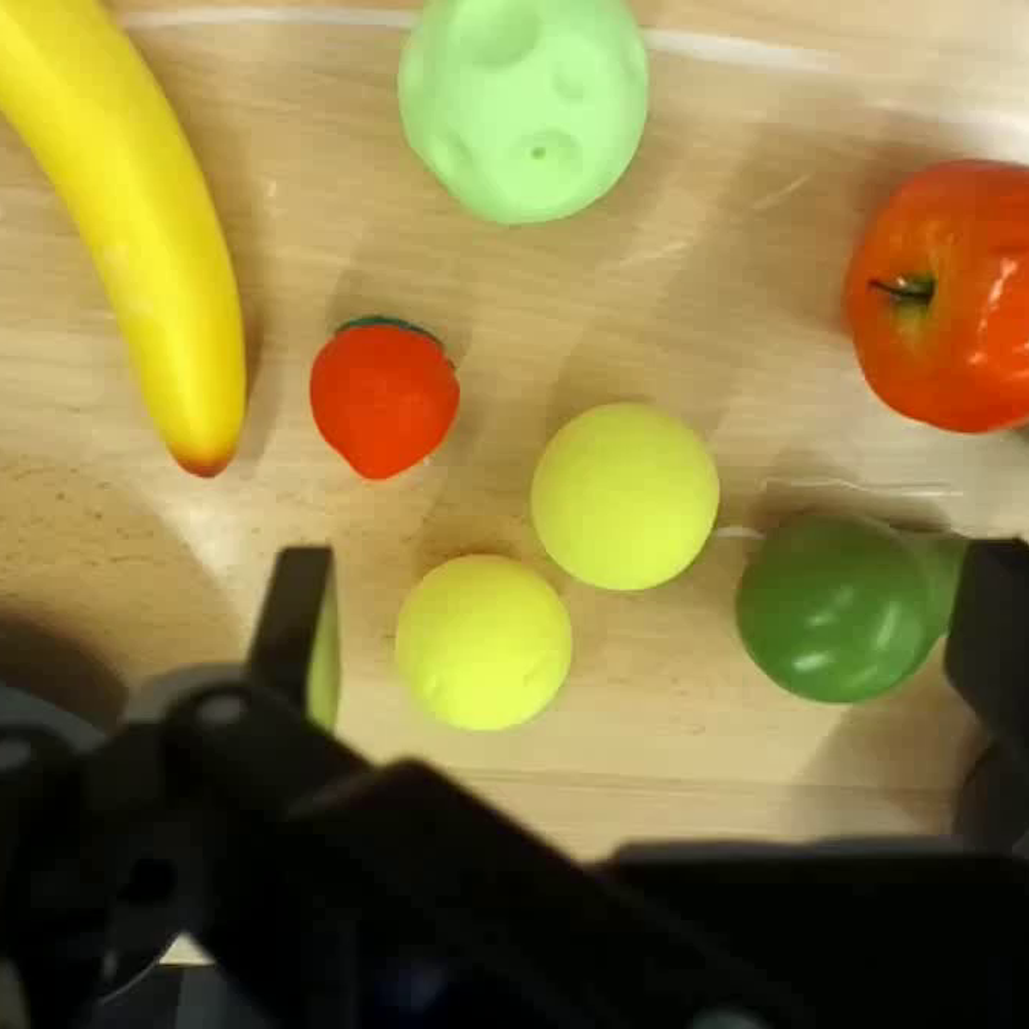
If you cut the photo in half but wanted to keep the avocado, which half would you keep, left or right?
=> right
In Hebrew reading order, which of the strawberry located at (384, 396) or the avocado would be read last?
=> the strawberry
